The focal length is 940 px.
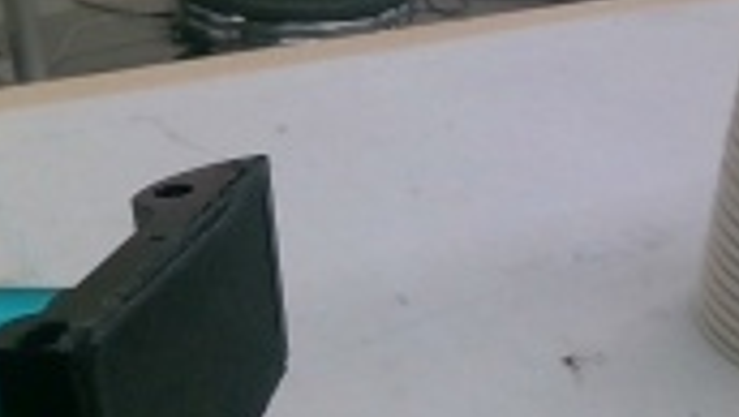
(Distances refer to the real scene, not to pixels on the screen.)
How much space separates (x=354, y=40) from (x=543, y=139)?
0.519 ft

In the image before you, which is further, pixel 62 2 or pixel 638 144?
pixel 62 2

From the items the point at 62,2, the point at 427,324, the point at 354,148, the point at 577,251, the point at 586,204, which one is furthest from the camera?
the point at 62,2

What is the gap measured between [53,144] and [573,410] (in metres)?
0.237

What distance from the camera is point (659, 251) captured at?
0.319 metres

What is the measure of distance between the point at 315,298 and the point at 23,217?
11.0 centimetres

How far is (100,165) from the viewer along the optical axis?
0.373m

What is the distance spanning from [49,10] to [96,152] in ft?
7.189

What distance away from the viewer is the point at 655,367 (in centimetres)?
26.6

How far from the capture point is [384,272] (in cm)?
30.9

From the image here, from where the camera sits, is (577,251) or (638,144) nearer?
(577,251)

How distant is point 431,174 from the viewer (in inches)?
14.57

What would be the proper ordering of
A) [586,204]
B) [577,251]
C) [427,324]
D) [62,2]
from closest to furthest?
[427,324] → [577,251] → [586,204] → [62,2]

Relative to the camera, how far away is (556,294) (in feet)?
0.977

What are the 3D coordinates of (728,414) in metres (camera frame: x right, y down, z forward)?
(0.099, 0.058, 0.246)

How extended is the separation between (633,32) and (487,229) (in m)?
0.245

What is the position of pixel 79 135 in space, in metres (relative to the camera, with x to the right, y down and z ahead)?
(-0.111, -0.029, 0.397)

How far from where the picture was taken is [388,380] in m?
0.264

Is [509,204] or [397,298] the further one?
[509,204]

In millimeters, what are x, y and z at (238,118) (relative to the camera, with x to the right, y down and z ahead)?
(-53, -38, 412)

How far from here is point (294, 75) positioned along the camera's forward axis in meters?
0.454

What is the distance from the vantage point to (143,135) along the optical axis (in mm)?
397

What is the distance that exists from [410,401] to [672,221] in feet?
0.454
